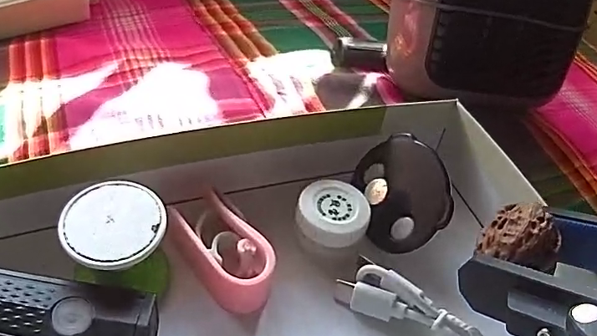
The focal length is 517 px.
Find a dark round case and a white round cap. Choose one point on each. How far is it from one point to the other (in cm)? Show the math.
Dark round case: pixel (403, 189), depth ≈ 18.8 cm
White round cap: pixel (330, 215), depth ≈ 18.1 cm
Offset in the image plane ≈ 3.0 cm
Depth offset = 18.8 − 18.1 = 0.7 cm
Distance = √(offset in the image plane² + depth offset²) = √(3.0² + 0.7²) = 3.1 cm
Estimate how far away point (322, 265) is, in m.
0.188
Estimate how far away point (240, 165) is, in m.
0.195
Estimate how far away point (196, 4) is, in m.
0.333
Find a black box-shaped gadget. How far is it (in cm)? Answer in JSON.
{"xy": [54, 319], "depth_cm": 13.9}
